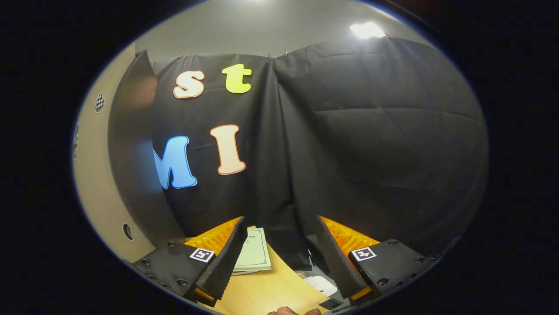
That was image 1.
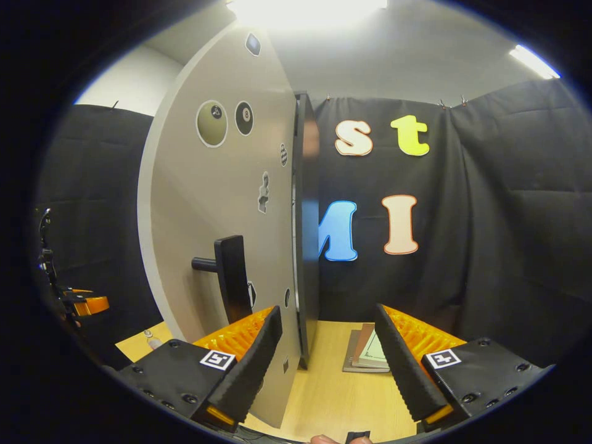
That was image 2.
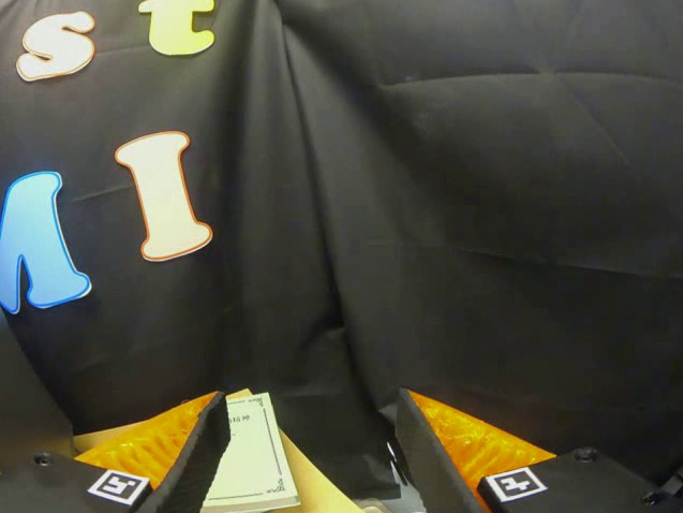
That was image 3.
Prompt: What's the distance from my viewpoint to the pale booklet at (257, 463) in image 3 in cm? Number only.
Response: 41

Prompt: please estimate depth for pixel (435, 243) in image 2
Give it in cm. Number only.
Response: 73

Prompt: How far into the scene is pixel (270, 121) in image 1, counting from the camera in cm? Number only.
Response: 83

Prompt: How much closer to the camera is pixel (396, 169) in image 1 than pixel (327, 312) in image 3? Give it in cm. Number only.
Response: 42

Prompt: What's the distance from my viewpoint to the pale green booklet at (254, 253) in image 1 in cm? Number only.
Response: 42

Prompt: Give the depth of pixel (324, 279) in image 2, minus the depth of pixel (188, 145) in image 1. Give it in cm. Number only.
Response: 27

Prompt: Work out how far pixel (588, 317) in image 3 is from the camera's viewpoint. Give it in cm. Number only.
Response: 46

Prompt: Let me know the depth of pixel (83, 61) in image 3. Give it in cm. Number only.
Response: 47

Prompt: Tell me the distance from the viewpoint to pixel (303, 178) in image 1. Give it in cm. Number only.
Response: 76

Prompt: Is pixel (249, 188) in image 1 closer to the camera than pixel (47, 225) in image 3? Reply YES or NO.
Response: NO

